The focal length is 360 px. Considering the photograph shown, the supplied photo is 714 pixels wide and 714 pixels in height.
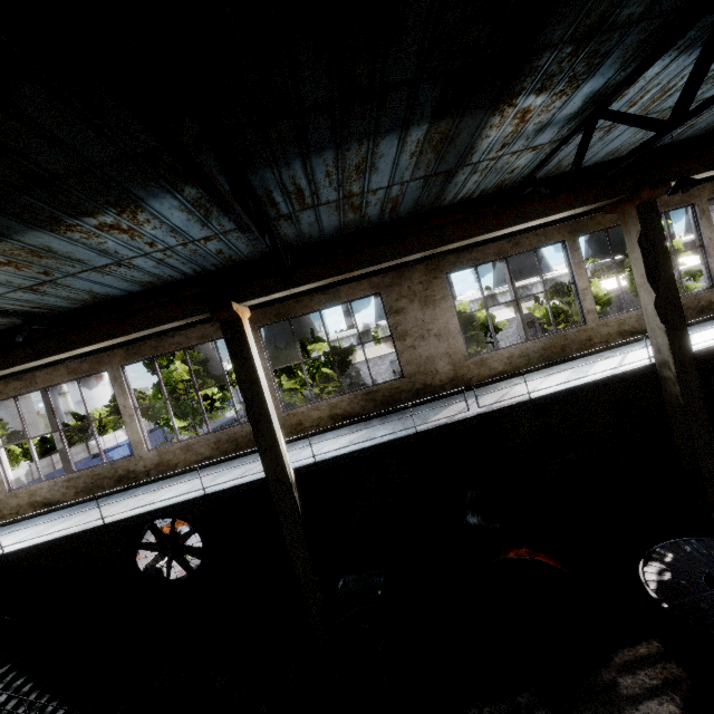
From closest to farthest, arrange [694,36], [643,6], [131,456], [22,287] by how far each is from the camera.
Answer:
[643,6]
[694,36]
[22,287]
[131,456]

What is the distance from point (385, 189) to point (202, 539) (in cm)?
1074

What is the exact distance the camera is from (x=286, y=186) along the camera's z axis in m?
6.77

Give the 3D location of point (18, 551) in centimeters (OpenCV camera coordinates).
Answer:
(-748, 430, 788)

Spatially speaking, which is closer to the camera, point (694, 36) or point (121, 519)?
point (694, 36)

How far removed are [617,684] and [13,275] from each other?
42.9 feet

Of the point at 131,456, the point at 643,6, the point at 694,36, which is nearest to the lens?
the point at 643,6

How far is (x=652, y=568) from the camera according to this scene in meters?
5.54

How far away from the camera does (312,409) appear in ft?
34.4

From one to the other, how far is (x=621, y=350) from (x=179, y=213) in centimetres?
1172

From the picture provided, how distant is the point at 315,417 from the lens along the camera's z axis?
1051 centimetres

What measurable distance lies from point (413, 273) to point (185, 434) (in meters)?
54.7

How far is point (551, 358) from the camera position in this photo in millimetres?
10680

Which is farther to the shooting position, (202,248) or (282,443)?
(202,248)

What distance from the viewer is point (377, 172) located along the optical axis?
723 centimetres

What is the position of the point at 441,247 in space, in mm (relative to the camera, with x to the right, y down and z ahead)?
(1746, -2277, 7398)

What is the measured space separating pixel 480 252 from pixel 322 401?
20.9 feet

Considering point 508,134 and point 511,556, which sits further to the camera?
point 508,134

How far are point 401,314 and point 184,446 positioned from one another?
741 centimetres

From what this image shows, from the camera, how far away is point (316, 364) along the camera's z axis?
25.5m

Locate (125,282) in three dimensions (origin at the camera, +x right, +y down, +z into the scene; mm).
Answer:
(-6023, -1930, 9289)

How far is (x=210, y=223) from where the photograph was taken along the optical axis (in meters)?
7.37

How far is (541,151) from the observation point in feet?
27.9
